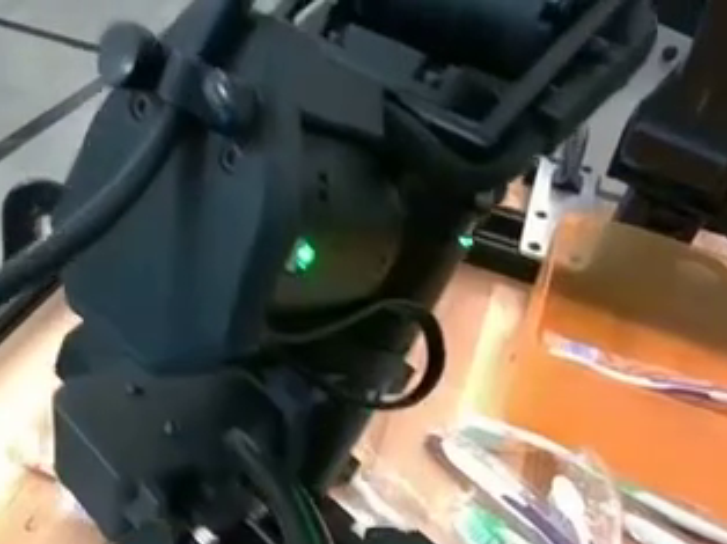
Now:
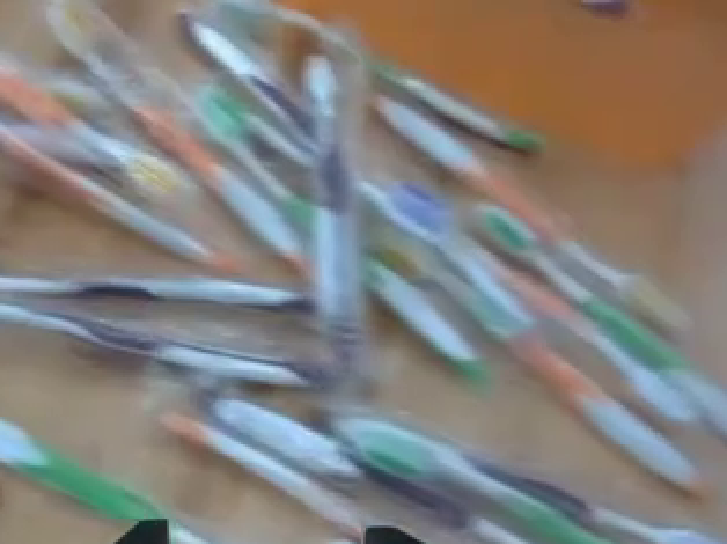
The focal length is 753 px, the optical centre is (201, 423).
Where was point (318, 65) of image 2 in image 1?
[563, 486]
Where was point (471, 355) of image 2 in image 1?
out of view
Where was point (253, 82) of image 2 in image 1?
[505, 499]
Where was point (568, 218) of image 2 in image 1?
out of view
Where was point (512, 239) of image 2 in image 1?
out of view
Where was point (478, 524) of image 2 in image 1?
out of view
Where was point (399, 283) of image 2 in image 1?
out of view
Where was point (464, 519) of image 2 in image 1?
out of view
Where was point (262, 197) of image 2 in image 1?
out of view
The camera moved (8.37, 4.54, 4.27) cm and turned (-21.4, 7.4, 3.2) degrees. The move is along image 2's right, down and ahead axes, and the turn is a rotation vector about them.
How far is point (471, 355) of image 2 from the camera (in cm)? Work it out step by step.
Same point in image 1: out of view, so can't triangulate
Estimated depth ≈ 32.7 cm
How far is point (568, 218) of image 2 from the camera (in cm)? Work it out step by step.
Same point in image 1: out of view, so can't triangulate
Estimated depth ≈ 37.8 cm
